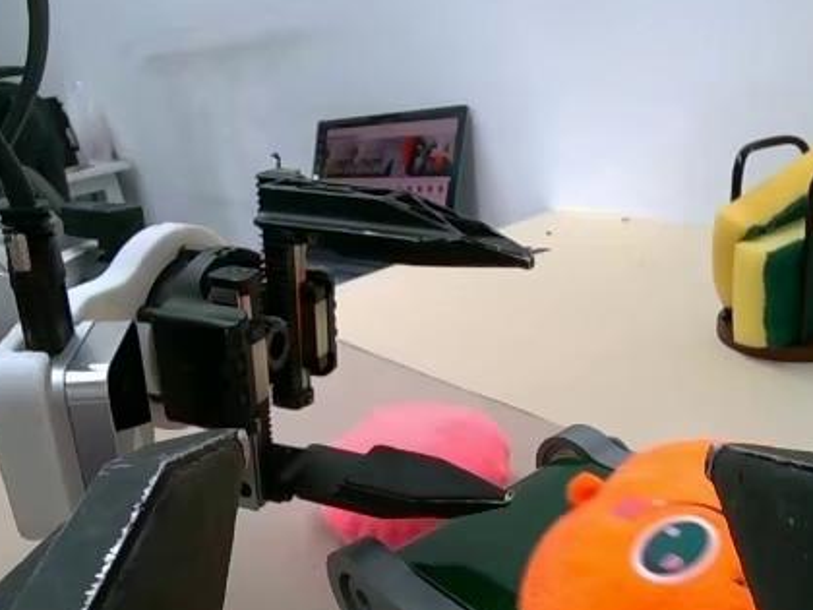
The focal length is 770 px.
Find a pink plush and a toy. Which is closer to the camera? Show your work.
Pink plush: at (463, 436), depth ≈ 36.0 cm
Toy: at (794, 248), depth ≈ 46.0 cm
Depths: 36.0 < 46.0
Closer: pink plush
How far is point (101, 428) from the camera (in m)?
0.19
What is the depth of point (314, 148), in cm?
111.3
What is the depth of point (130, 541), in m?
0.07
